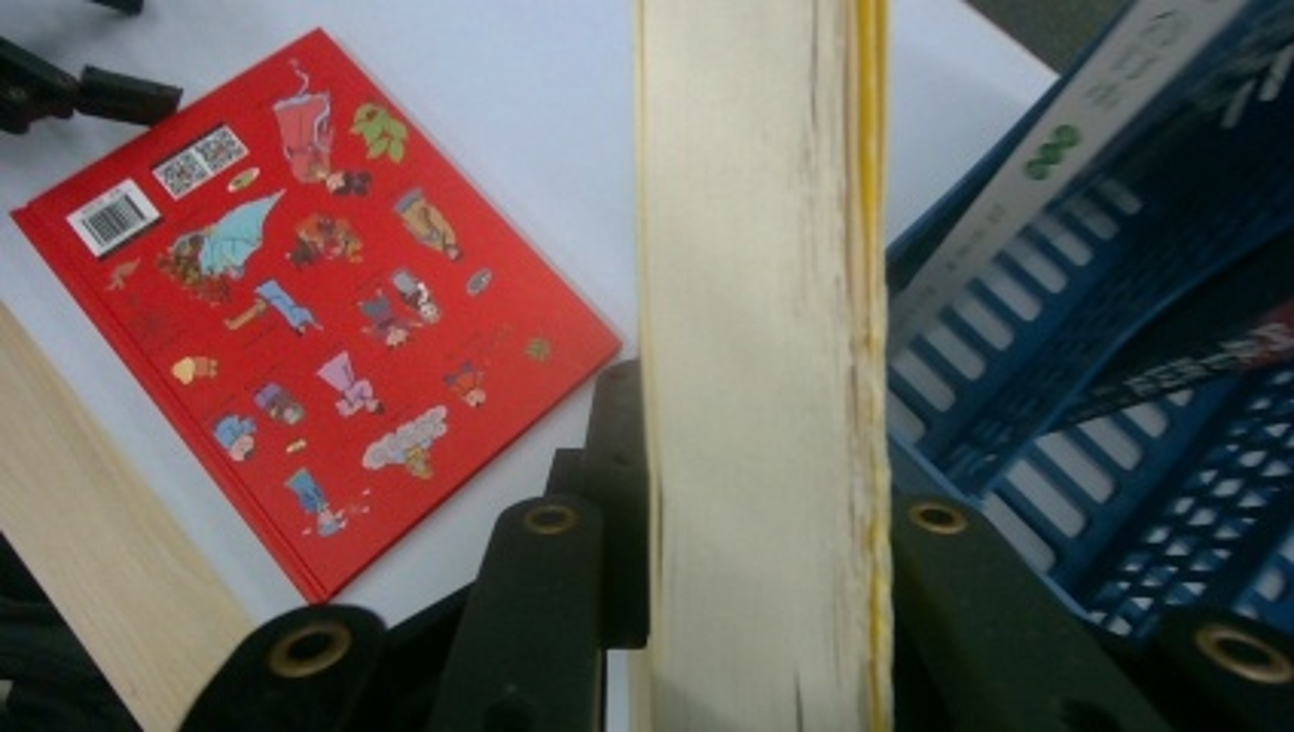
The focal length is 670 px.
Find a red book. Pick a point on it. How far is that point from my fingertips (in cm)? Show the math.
Where the fingertips would meet: at (698, 405), depth ≈ 11.2 cm
Red book: at (349, 330), depth ≈ 30.9 cm
Ahead = object depth − fingertip depth = 30.9 − 11.2 = 19.7 cm
Right of the fingertips ≈ -14.7 cm
Down from the fingertips ≈ -2.3 cm
Distance = √(ahead² + right² + down²) = √(19.7² + (-14.7)² + (-2.3)²) = 24.7 cm
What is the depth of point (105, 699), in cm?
33.9
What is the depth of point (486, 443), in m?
0.300
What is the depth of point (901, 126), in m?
0.371
